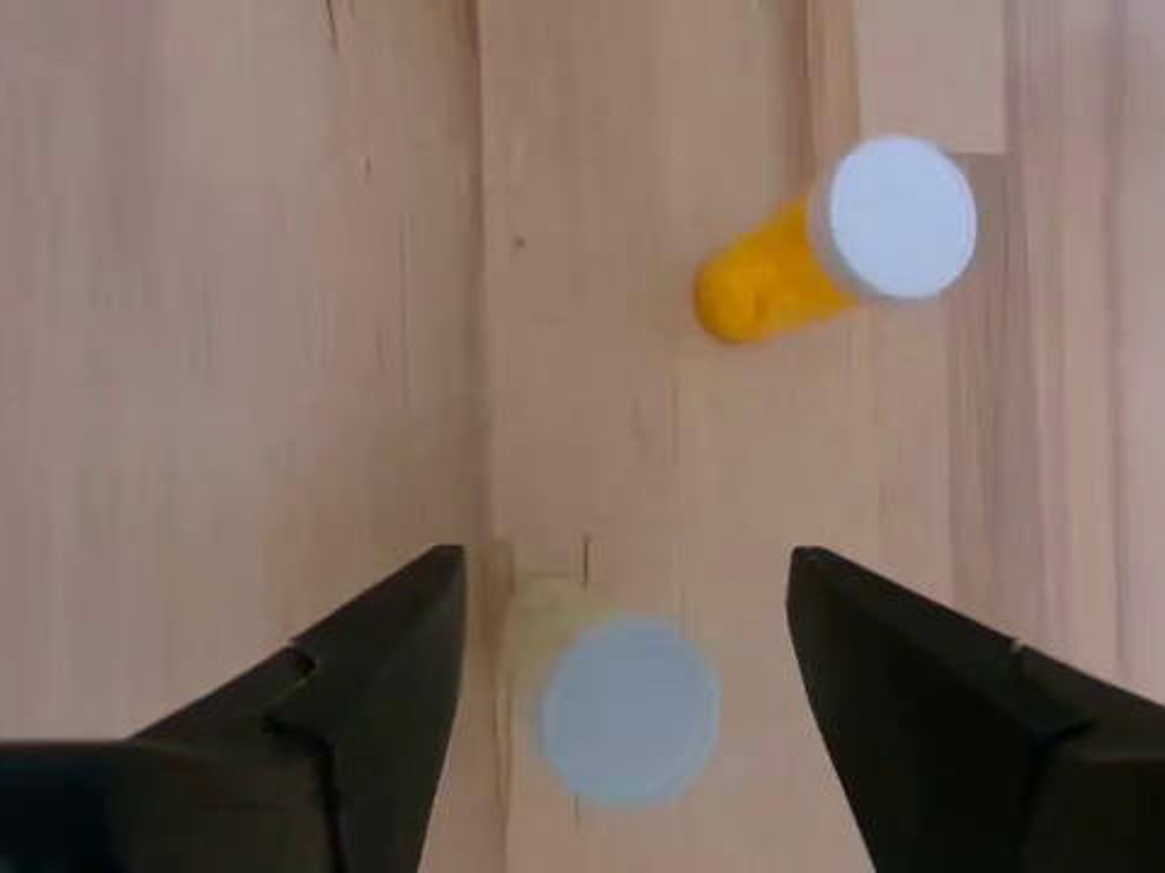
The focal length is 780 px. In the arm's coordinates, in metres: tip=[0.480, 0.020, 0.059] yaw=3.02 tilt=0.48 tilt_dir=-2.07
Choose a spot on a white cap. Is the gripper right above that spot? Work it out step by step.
White cap: pixel (627, 711)
Going straight down, the gripper lands at: (557, 551)
Error right in the image ≈ -0.002 m
Error up in the image ≈ -0.018 m
Image right, in the arm's axes = (cos(yaw), sin(yaw)) = (cos(3.02), sin(3.02)) = (-0.993, 0.121)
Image up, in the arm's axes = (-sin(yaw), cos(yaw)) = (-0.121, -0.993)
Move = error right × image right + error up × image up = -0.002 × (-0.993, 0.121) + (-0.018) × (-0.121, -0.993) = (0.004, 0.018) m
New position = tip + move = (0.480, 0.020) + (0.004, 0.018) = (0.484, 0.038) m
Distance to move = √(0.004² + 0.018²) = 0.018 m
Lined up (within 0.02 m)? 0.018 < 0.02, so yes
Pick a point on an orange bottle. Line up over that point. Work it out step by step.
Orange bottle: pixel (836, 243)
Going straight down, the gripper lands at: (557, 551)
Error right in the image ≈ 0.030 m
Error up in the image ≈ 0.050 m
Image right, in the arm's axes = (cos(yaw), sin(yaw)) = (cos(3.02), sin(3.02)) = (-0.993, 0.121)
Image up, in the arm's axes = (-sin(yaw), cos(yaw)) = (-0.121, -0.993)
Move = error right × image right + error up × image up = 0.030 × (-0.993, 0.121) + 0.050 × (-0.121, -0.993) = (-0.036, -0.046) m
New position = tip + move = (0.480, 0.020) + (-0.036, -0.046) = (0.444, -0.026) m
Distance to move = √((-0.036)² + (-0.046)²) = 0.058 m
Lined up before moving (within 0.02 m)? 0.058 ≥ 0.02, so no
